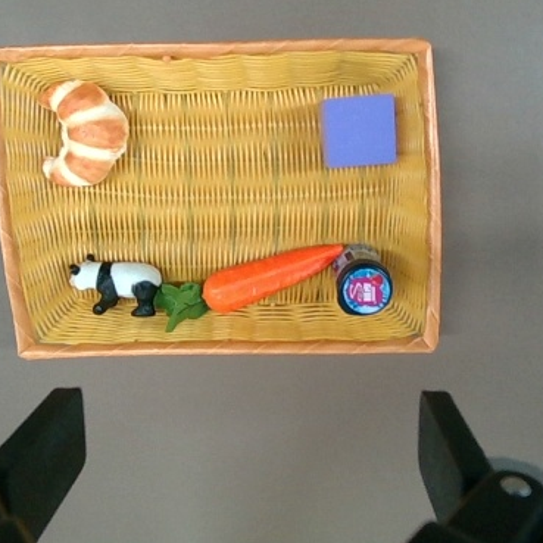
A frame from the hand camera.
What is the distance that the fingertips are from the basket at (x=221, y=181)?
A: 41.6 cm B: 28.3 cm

A

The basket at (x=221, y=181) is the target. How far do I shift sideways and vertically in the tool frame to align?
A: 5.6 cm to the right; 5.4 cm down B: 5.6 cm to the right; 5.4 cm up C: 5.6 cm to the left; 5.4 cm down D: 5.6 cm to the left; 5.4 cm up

D

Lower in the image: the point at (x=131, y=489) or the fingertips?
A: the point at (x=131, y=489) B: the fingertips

A

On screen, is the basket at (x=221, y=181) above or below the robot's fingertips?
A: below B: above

B

